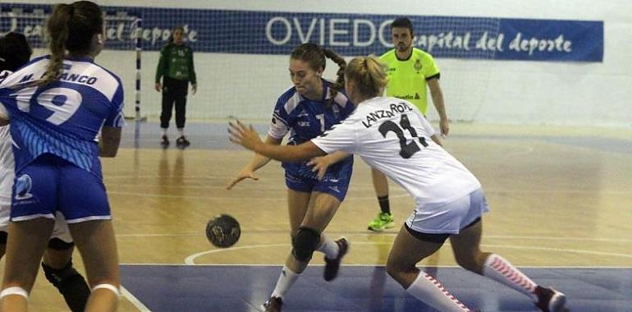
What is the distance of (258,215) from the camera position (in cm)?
2167

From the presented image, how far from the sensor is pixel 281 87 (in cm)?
4970

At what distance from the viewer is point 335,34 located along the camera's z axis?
1970 inches

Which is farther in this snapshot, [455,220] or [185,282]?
[185,282]

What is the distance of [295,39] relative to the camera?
49705 millimetres

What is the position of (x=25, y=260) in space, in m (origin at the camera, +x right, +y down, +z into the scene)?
(-1.22, 0.44, 8.81)

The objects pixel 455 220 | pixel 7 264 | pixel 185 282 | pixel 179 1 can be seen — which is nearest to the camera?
pixel 7 264

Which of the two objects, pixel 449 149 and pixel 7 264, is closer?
pixel 7 264

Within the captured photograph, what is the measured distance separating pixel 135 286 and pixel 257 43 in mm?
35204

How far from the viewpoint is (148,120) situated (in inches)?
1871

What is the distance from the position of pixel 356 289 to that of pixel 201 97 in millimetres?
34591

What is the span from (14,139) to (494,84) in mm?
43203

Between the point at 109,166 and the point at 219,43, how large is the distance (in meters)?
19.5

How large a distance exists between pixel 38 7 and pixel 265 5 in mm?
6406

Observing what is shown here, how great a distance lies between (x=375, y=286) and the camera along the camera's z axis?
14.8 m

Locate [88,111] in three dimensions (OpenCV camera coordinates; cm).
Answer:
(-95, -19, 880)

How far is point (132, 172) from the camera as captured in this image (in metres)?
28.4

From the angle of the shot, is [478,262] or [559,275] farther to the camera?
[559,275]

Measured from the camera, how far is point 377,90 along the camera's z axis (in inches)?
448

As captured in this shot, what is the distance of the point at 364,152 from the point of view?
36.9 feet

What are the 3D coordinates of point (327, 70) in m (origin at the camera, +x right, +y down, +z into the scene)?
(0.26, -2.05, 50.36)

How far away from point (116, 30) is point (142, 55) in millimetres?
1545

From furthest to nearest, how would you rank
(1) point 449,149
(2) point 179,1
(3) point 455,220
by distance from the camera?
(2) point 179,1, (1) point 449,149, (3) point 455,220
